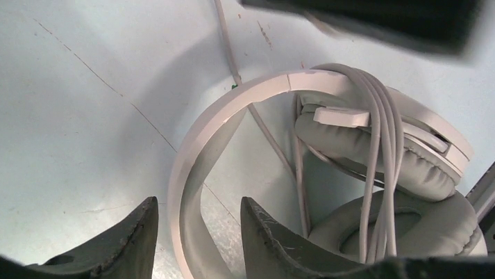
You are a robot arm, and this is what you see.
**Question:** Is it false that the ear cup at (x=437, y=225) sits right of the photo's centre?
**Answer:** no

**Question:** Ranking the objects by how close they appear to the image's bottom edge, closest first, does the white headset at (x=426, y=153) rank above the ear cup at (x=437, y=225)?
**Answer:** no

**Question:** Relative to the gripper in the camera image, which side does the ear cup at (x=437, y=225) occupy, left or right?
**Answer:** right

